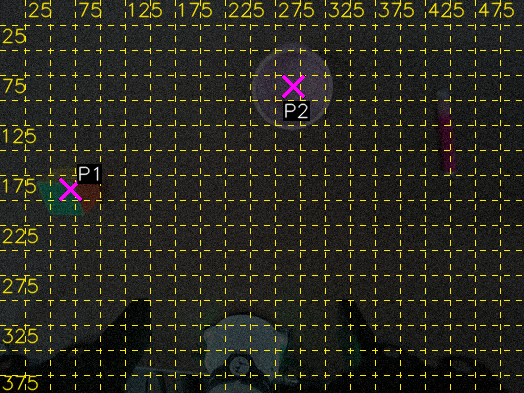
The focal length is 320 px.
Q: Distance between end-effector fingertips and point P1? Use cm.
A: ~43.9 centimeters
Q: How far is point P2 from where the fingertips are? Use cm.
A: ~35.5 centimeters
